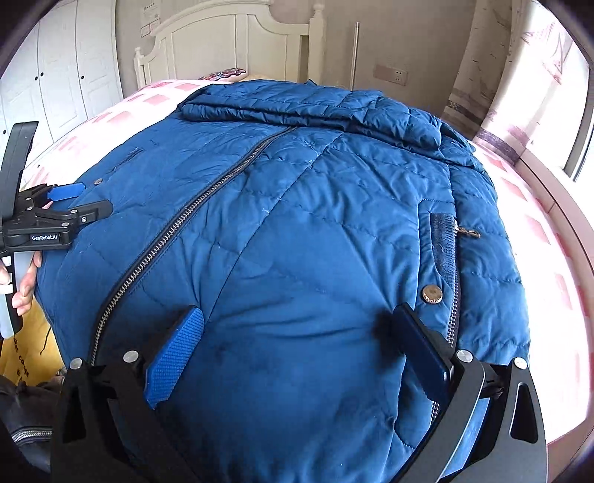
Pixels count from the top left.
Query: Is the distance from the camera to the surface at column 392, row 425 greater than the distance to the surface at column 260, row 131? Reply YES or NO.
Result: NO
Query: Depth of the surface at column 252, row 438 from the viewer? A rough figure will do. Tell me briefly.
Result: Looks like 3 inches.
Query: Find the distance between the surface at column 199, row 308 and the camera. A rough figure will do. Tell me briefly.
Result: Estimated at 4 inches.
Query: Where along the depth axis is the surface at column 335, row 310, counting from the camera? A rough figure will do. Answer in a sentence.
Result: It's roughly 4 inches from the lens.
